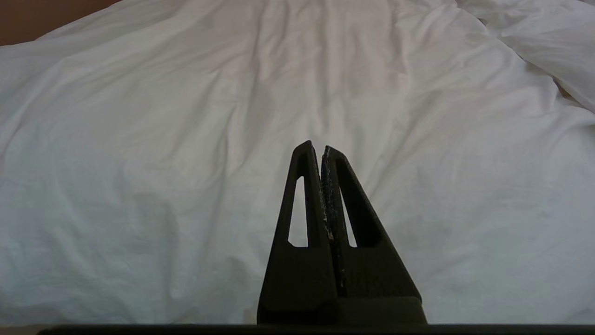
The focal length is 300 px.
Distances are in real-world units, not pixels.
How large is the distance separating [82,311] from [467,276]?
1.644 ft

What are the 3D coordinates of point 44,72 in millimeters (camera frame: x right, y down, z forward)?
(-438, -167, 516)

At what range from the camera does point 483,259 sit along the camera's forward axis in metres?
0.34

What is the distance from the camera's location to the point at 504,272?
0.34 m

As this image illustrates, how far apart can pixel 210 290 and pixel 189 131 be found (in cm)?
23.4

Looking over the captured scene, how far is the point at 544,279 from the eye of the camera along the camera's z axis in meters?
0.33

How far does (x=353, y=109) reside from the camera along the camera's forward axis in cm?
47.1

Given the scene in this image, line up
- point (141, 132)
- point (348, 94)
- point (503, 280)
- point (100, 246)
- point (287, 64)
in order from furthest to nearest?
point (287, 64) > point (348, 94) > point (141, 132) > point (100, 246) > point (503, 280)

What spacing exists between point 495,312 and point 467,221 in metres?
0.10

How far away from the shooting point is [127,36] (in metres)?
0.68

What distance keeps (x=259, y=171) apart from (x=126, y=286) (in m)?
0.24

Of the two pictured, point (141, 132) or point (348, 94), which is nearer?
point (141, 132)

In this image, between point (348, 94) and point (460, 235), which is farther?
point (348, 94)

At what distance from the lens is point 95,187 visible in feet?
1.33

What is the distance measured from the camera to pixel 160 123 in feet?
1.55

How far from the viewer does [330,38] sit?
73.8 centimetres

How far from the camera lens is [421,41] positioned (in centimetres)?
77.0

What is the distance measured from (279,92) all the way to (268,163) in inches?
6.37

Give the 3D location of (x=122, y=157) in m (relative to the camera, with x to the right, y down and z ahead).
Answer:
(-0.249, -0.016, 0.427)

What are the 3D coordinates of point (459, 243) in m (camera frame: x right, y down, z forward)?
(0.190, 0.088, 0.351)

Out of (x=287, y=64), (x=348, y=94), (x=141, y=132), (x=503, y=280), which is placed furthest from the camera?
(x=287, y=64)

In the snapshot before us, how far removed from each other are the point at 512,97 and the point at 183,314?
1.990ft

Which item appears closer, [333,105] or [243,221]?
[243,221]
